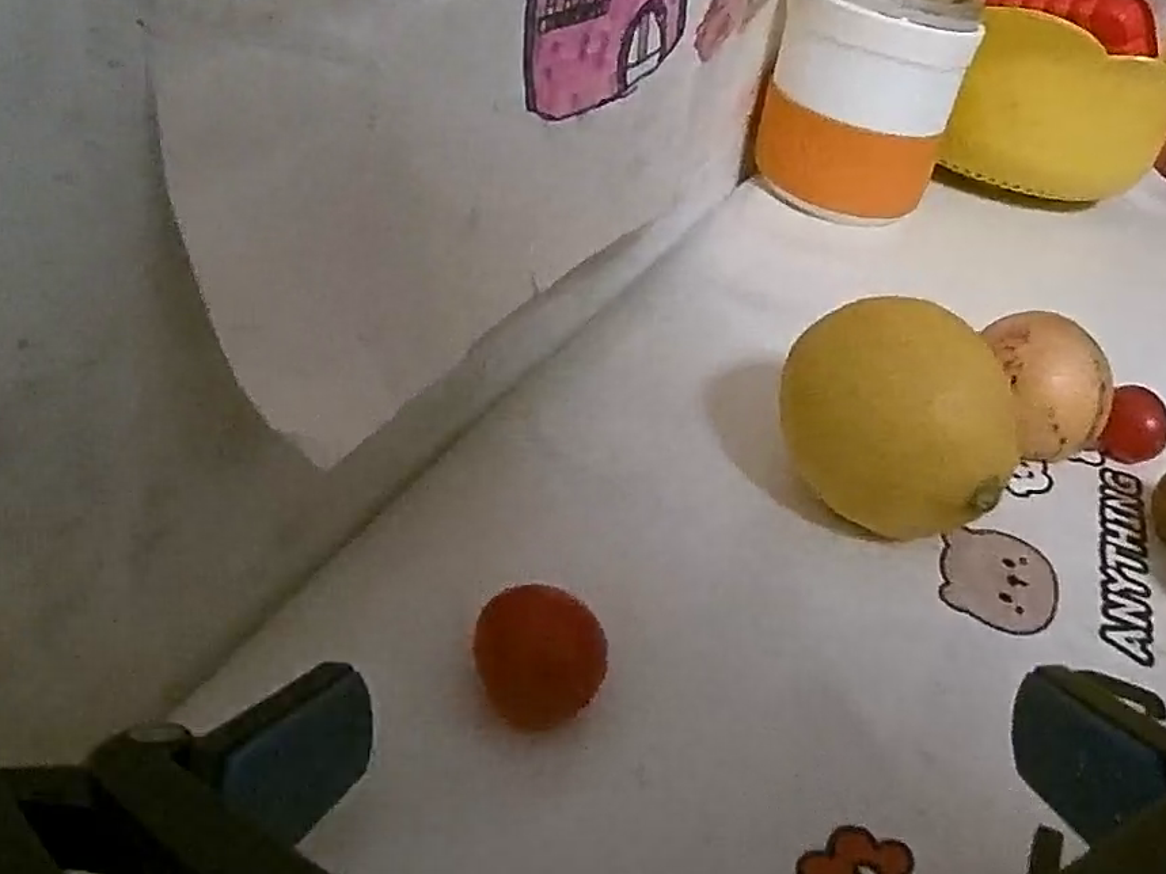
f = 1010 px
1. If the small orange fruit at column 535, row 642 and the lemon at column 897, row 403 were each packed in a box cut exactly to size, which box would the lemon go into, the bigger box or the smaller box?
The bigger box
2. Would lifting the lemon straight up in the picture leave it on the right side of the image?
Yes
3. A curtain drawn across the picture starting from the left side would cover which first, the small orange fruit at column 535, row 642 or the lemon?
The small orange fruit
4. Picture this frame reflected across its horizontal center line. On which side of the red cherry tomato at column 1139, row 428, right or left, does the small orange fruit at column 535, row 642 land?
Left
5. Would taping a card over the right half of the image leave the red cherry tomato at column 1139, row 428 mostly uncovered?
No
